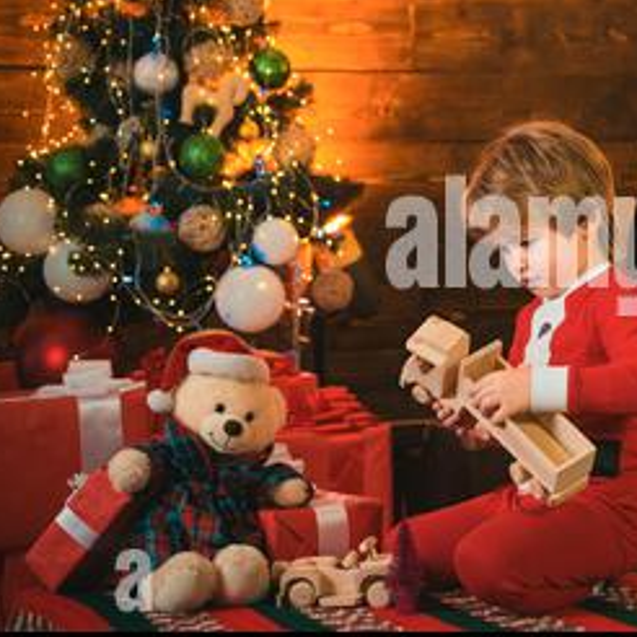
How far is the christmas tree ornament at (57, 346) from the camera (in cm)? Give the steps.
Endpoints: (12, 346), (113, 346)
Actual size ≈ 26.1 cm
Size in pixels = 113 - 12 = 101 px
Focal length ≈ 1790 px
Distance from the camera = focal length * actual size / size in pixels = 1790 * 26.1 / 101 = 462.6 cm
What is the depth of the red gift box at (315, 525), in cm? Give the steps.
Endpoints: (267, 544), (384, 509)
Actual size ≈ 22.6 cm
Size in pixels = sqrt((384 - 267)^2 + (544 - 509)^2) = 122 px
Distance from the camera = focal length * actual size / size in pixels = 1790 * 22.6 / 122 = 331.6 cm
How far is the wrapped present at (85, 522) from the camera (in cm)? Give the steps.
Endpoints: (114, 486), (37, 581)
Actual size ≈ 20.7 cm
Size in pixels = sqrt((114 - 37)^2 + (581 - 486)^2) = 122 px
Distance from the camera = focal length * actual size / size in pixels = 1790 * 20.7 / 122 = 303.7 cm
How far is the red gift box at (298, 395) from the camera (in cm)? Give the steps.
Endpoints: (296, 373), (295, 425)
Actual size ≈ 12.9 cm
Size in pixels = sqrt((296 - 295)^2 + (425 - 373)^2) = 52 px
Distance from the camera = focal length * actual size / size in pixels = 1790 * 12.9 / 52 = 444.1 cm
